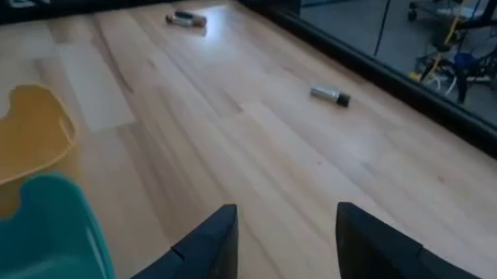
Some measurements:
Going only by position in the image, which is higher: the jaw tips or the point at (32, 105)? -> the point at (32, 105)
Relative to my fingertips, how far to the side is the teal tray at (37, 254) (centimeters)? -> 13.0 to the left
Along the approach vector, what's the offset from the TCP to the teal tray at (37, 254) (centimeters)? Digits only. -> 7.6
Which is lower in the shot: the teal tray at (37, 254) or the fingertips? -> the teal tray at (37, 254)
